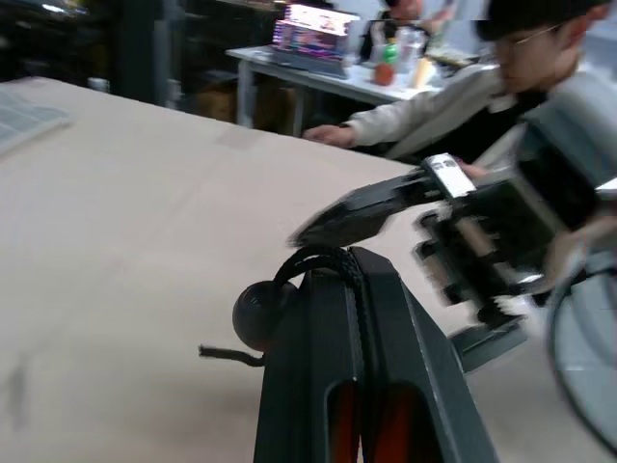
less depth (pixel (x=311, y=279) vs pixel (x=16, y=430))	Pixel (x=311, y=279)
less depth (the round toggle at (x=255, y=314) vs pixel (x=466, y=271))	The round toggle at (x=255, y=314)
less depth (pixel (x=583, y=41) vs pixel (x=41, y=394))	Pixel (x=41, y=394)
